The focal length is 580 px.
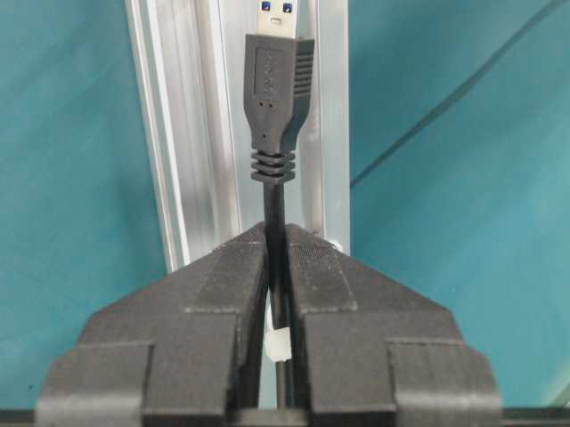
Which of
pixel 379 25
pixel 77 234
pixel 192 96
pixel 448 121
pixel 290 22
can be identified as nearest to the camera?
pixel 290 22

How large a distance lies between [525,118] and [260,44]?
6.71 inches

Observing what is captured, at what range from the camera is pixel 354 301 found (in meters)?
0.090

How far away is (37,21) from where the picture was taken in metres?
0.162

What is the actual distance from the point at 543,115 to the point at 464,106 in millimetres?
49

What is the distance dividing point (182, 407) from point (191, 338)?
0.48 inches

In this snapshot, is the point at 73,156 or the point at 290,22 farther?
the point at 73,156

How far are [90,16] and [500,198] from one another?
0.652 ft

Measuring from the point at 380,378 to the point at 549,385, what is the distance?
1.078 ft

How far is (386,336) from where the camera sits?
0.079m

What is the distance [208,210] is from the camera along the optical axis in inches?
7.09

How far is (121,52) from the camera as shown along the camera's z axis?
17.6 cm

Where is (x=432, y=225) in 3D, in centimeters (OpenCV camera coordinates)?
(6.8, 0.2, 26.2)

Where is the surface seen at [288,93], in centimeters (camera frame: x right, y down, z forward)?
(0.2, -3.1, 14.0)

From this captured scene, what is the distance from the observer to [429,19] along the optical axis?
22.2 centimetres

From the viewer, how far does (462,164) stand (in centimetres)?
25.6

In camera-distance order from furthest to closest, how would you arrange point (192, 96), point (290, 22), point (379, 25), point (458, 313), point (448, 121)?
point (458, 313)
point (448, 121)
point (379, 25)
point (192, 96)
point (290, 22)

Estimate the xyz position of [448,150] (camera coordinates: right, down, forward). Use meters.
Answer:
(0.072, -0.031, 0.250)

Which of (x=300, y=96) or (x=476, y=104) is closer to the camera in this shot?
(x=300, y=96)

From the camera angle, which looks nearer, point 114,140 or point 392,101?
point 114,140

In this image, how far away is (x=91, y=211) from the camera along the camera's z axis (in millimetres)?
188

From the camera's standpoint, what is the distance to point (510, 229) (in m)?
0.286

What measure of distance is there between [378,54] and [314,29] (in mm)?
55
